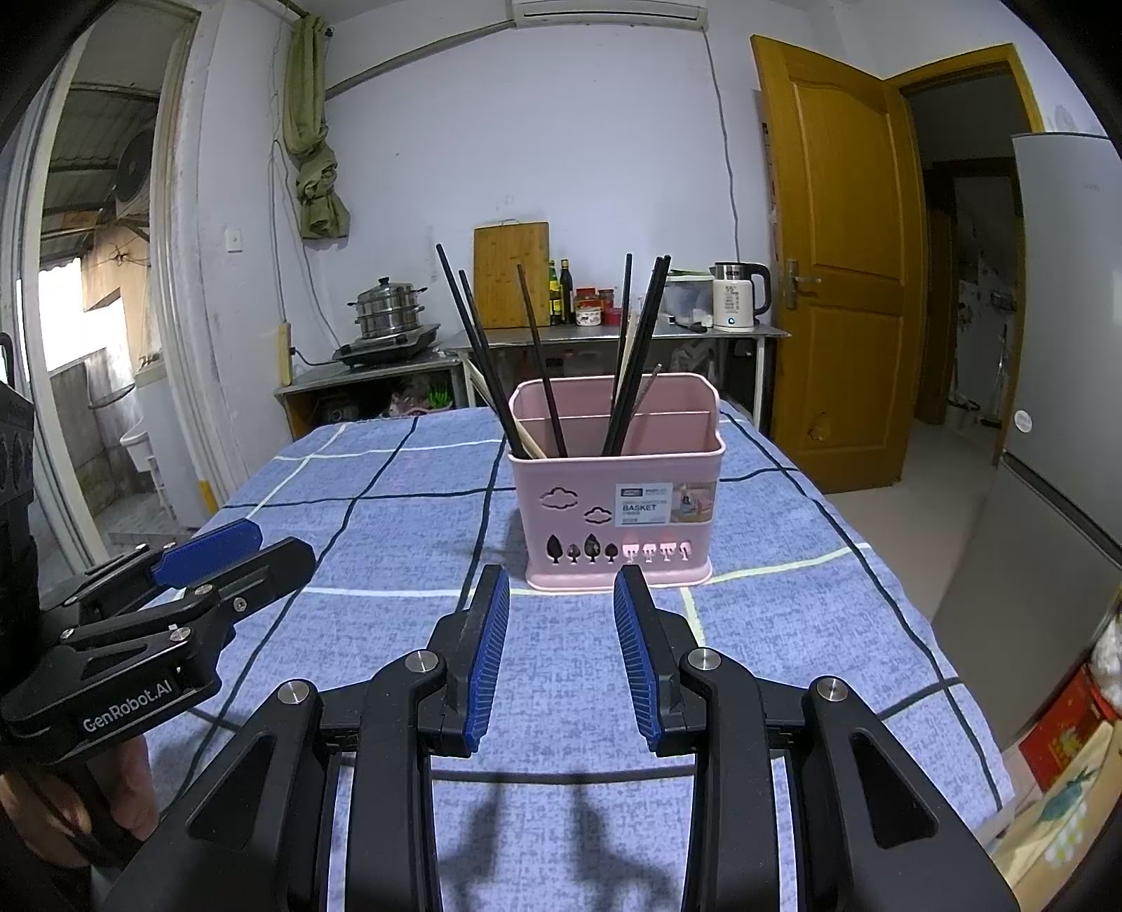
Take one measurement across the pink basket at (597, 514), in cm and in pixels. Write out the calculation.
Real span: about 13.7 cm
Edge pixels: (516, 487), (718, 477)
Span in the image = sqrt((718 - 516)^2 + (487 - 477)^2) = 202 px
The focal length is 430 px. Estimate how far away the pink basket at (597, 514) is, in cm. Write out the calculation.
Distance = focal length * real span / span in the image = 430 * 13.7 / 202 = 29.2 cm
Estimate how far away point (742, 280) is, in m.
1.23
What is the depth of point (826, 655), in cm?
22.8
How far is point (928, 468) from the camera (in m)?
1.77
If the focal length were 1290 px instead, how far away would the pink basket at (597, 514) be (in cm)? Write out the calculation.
Distance = focal length * real span / span in the image = 1290 * 13.7 / 202 = 87.5 cm
